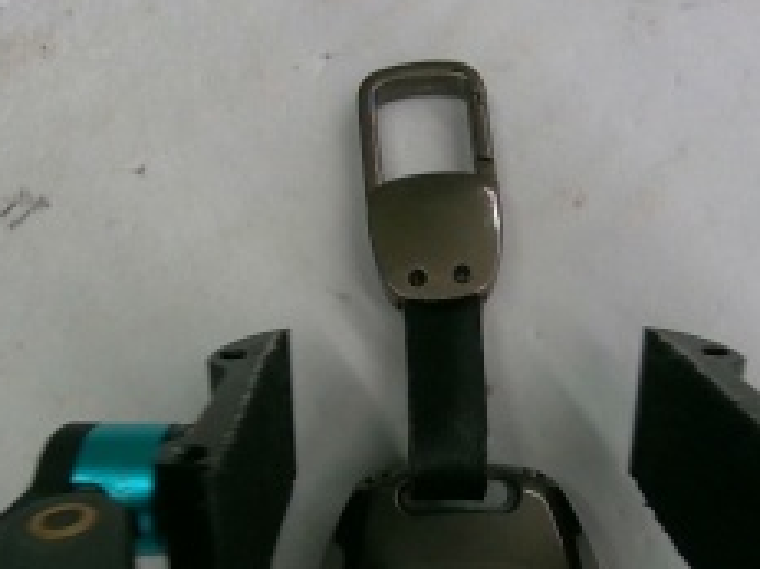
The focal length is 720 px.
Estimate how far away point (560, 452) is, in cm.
10.9
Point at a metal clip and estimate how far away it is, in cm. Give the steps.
Location: (429, 139)
Edge pixels: (365, 187), (493, 176)
Size in pixels = √((493 - 365)² + (187 - 176)²) = 128 px
Physical size ≈ 2.0 cm
Depth = focal length × physical size / size in pixels = 720 × 2.0 / 128 = 11.2 cm
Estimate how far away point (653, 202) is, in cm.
11.8
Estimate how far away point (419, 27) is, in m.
0.13
